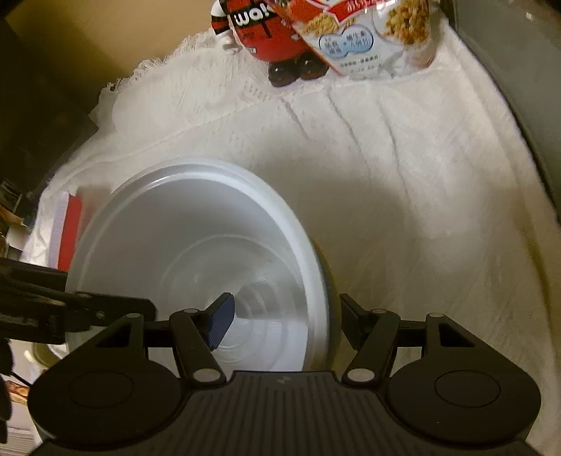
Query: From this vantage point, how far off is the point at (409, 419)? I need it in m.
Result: 0.040 m
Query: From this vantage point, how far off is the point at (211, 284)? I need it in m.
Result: 0.176 m
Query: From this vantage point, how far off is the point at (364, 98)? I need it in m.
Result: 0.245 m
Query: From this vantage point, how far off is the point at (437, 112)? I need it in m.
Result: 0.201 m
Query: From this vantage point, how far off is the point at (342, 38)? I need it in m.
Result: 0.205 m
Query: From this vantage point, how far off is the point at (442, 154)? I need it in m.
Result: 0.186 m
